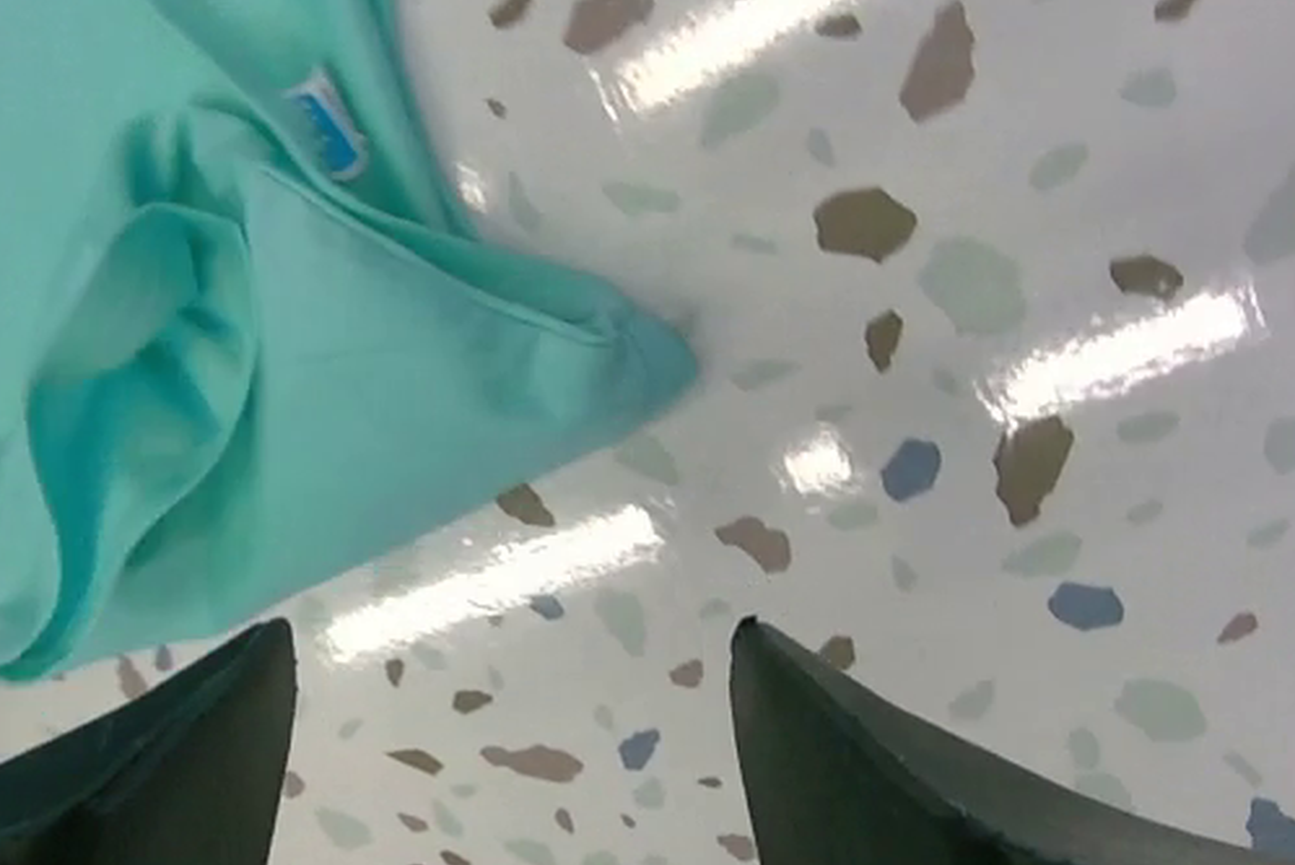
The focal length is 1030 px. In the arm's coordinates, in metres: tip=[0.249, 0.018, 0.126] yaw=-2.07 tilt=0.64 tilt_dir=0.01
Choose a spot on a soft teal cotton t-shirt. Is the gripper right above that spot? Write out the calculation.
Soft teal cotton t-shirt: at (58, 372)
Spot straight below the gripper: (678, 445)
Error right in the image ≈ -0.138 m
Error up in the image ≈ 0.021 m
Image right, in the arm's axes = (cos(yaw), sin(yaw)) = (cos(-2.07), sin(-2.07)) = (-0.479, -0.878)
Image up, in the arm's axes = (-sin(yaw), cos(yaw)) = (0.878, -0.479)
Move = error right × image right + error up × image up = -0.138 × (-0.479, -0.878) + 0.021 × (0.878, -0.479) = (0.085, 0.111) m
Goal = tip + move = (0.249, 0.018) + (0.085, 0.111) = (0.334, 0.129) m
Distance to move = √(0.085² + 0.111²) = 0.140 m
Lined up (within 0.02 m)? 0.140 ≥ 0.02, so no
